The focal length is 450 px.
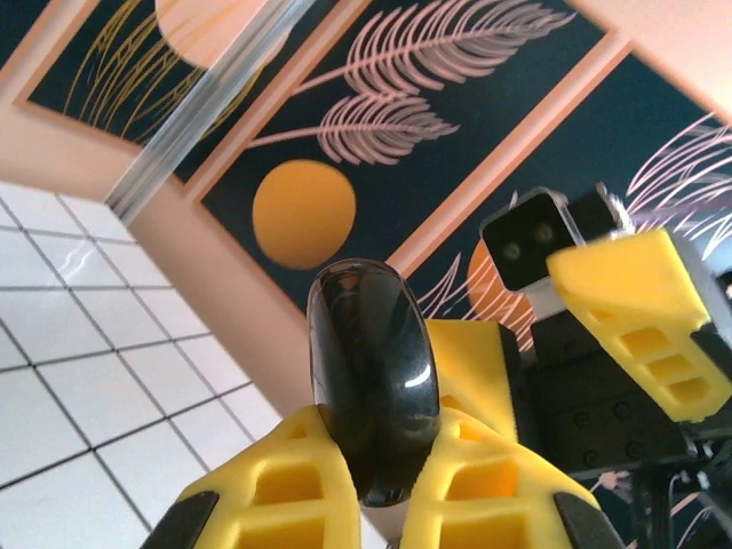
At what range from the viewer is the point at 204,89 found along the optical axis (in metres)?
0.749

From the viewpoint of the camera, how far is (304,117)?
29.00 inches

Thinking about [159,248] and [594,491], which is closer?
[594,491]

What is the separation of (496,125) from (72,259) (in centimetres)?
61.4

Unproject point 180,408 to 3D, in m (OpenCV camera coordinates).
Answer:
(-0.213, 0.153, 0.523)

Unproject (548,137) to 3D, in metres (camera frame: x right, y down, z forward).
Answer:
(0.266, -0.201, 0.648)

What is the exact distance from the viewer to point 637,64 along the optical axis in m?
0.619

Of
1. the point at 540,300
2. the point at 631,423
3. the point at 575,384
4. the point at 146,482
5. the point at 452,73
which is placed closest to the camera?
the point at 631,423

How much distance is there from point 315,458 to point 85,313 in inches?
21.71

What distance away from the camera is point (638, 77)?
61.9 cm

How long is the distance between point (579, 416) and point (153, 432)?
430 millimetres

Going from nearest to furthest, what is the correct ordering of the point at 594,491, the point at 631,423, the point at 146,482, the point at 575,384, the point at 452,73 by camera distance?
the point at 631,423
the point at 575,384
the point at 146,482
the point at 594,491
the point at 452,73

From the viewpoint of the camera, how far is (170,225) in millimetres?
794

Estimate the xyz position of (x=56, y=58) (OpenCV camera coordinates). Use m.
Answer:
(-0.376, -0.267, 0.548)

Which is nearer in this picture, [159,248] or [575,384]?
[575,384]

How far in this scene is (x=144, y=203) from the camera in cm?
79.9

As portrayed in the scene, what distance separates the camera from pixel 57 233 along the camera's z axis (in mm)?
599

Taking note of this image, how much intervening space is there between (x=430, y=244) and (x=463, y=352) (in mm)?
526

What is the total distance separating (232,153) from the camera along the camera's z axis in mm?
767

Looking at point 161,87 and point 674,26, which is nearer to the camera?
point 674,26

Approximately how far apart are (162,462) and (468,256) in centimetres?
47.4

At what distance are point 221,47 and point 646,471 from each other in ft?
2.558

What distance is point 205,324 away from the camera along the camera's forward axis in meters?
0.774
